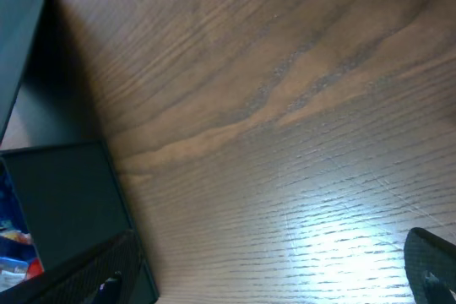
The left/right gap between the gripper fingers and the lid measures 29.8 centimetres left.
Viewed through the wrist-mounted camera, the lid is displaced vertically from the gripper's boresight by 8.0 centimetres up.
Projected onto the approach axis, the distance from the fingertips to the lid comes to 28.0 centimetres.
